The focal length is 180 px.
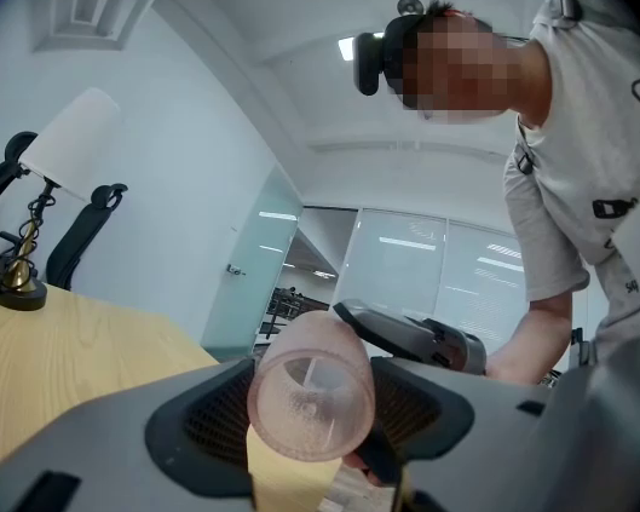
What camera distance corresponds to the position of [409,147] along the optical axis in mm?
2280

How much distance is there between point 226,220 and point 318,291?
291.9cm

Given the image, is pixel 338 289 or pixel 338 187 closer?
pixel 338 289

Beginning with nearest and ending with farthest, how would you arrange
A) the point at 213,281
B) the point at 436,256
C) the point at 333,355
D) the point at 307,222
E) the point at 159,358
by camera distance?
1. the point at 333,355
2. the point at 159,358
3. the point at 213,281
4. the point at 436,256
5. the point at 307,222

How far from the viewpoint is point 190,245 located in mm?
1331

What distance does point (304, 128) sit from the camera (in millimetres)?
2570

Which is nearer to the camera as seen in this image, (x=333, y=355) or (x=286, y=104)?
(x=333, y=355)

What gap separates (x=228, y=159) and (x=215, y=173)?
0.655 feet

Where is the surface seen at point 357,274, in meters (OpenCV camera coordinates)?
(0.425, 0.202, 2.044)

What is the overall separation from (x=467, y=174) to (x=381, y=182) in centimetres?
119.6

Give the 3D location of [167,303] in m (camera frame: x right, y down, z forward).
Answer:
(-1.241, 0.366, 1.181)

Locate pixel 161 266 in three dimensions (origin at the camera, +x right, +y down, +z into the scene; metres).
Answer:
(-1.214, 0.061, 1.124)

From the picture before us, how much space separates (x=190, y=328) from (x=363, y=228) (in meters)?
2.178

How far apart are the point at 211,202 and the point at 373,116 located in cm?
229.7

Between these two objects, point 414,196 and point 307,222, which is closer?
point 414,196

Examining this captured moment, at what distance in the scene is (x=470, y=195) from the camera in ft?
6.352

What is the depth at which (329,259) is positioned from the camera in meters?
4.214

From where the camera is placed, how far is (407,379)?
2.88 inches

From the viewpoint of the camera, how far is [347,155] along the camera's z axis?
9.104 feet

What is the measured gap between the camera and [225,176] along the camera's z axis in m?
1.529

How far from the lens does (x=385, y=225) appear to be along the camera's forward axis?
216.0 centimetres

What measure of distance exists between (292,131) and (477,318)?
3.257 m

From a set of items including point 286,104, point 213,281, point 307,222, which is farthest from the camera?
point 307,222
